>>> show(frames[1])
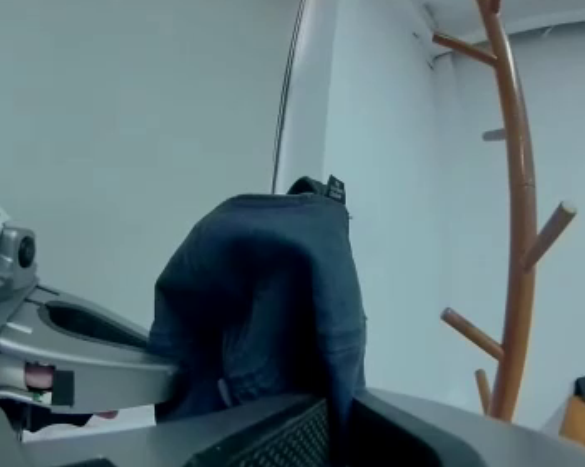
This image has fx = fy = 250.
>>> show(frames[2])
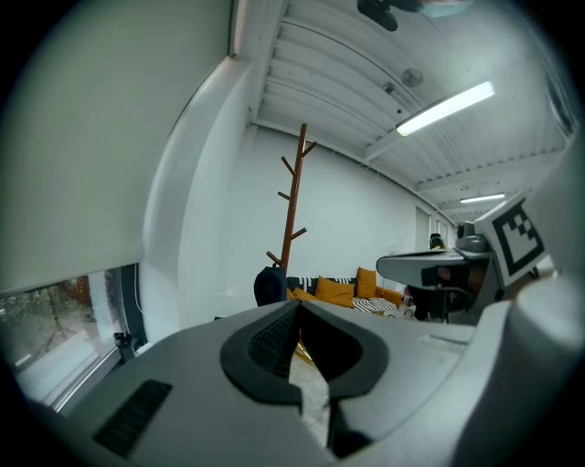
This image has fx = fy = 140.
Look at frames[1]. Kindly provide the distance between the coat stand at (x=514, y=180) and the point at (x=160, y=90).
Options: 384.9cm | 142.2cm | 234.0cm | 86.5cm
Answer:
86.5cm
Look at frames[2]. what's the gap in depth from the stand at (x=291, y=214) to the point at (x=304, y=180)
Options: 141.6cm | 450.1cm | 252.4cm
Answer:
141.6cm
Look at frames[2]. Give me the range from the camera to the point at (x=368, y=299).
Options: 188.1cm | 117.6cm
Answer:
188.1cm
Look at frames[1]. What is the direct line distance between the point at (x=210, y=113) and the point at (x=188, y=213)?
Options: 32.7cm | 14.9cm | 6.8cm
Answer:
32.7cm
